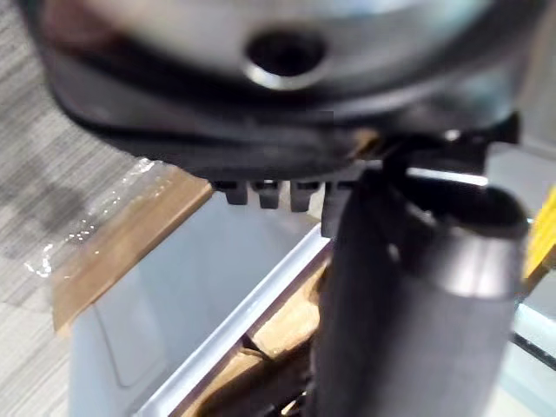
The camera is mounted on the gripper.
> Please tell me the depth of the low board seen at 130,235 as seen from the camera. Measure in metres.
0.577 m
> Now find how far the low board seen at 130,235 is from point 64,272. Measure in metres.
0.256 m
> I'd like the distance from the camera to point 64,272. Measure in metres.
0.660 m
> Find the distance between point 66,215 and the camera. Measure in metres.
0.595 m
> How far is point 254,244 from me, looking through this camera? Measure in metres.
0.410 m
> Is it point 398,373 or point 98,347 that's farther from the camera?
point 98,347
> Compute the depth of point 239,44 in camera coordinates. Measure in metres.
0.041 m
